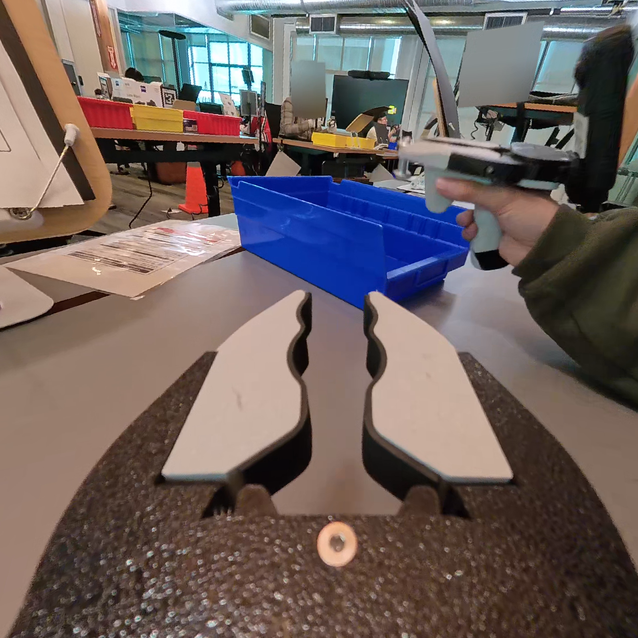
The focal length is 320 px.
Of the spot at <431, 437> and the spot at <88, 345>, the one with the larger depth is the spot at <88, 345>.
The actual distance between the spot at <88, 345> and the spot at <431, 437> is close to 0.304 m.
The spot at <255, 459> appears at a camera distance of 0.066 m.
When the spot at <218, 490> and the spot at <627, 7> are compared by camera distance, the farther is the spot at <627, 7>.
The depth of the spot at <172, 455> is 0.068 m.
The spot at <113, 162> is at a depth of 1.520 m.
